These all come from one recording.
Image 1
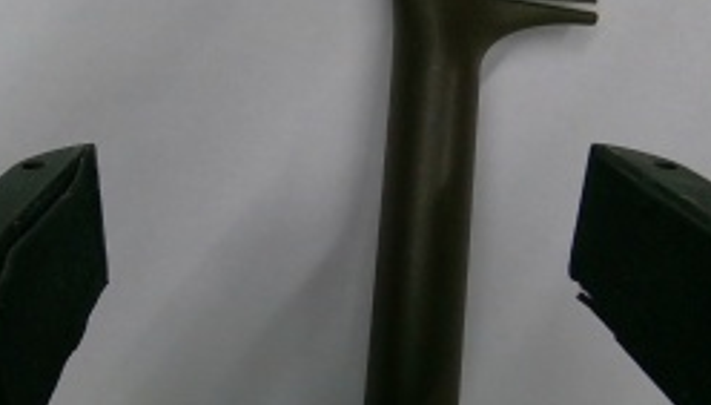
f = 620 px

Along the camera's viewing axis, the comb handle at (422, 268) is 12.7 cm out.
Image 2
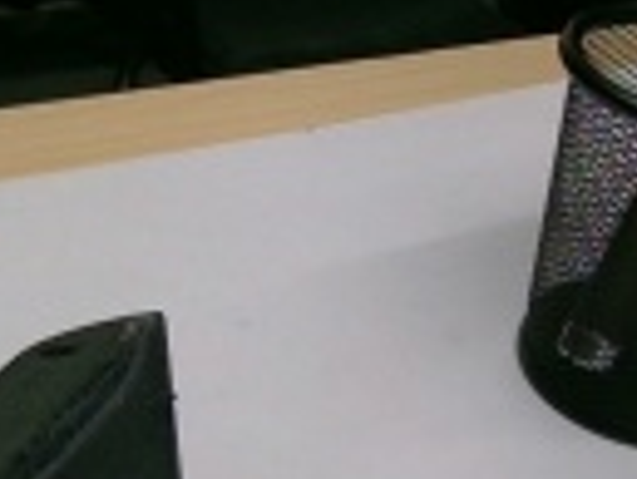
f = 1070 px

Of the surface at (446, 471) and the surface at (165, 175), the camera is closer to the surface at (446, 471).
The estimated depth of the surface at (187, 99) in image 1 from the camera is 13.7 cm.
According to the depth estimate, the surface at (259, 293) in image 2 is 34.0 cm from the camera.
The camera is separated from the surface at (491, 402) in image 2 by 29.9 cm.
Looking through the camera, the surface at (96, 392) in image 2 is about 9.0 cm away.
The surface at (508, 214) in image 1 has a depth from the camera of 14.5 cm.
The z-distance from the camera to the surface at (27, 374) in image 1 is 7.1 cm.
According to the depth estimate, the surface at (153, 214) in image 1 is 13.5 cm from the camera.
